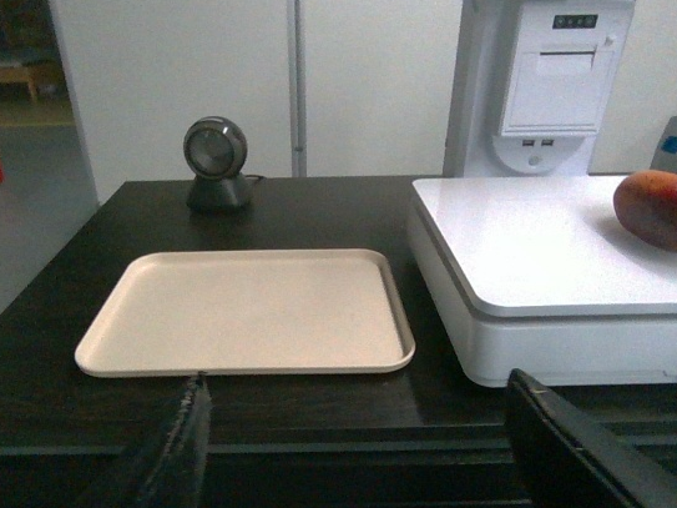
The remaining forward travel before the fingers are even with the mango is 11.9 inches.
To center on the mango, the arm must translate right.
